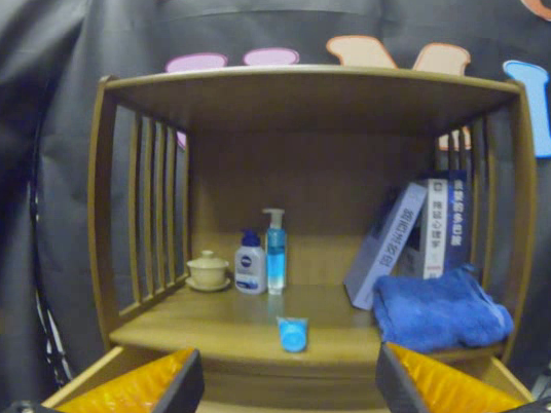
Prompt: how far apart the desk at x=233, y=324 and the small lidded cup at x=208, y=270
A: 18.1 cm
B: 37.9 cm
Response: A

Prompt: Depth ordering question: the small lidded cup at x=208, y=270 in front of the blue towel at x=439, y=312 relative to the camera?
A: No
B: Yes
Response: A

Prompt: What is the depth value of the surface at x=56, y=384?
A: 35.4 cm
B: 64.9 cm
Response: B

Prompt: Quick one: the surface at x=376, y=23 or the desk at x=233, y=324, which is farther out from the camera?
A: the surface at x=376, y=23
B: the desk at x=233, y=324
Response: A

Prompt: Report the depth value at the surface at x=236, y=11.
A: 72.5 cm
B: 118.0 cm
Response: A

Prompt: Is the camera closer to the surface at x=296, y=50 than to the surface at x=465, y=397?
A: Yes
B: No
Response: B

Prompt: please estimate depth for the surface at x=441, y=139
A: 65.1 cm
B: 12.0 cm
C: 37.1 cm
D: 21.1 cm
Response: A

